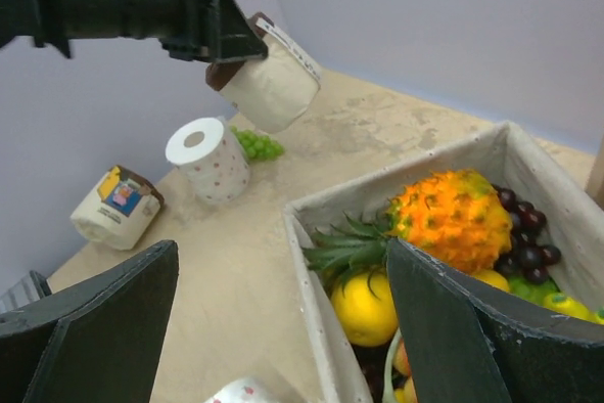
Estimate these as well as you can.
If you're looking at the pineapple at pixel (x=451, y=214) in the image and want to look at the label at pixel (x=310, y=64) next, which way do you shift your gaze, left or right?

Left

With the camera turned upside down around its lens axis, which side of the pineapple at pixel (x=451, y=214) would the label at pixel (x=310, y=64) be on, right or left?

Right

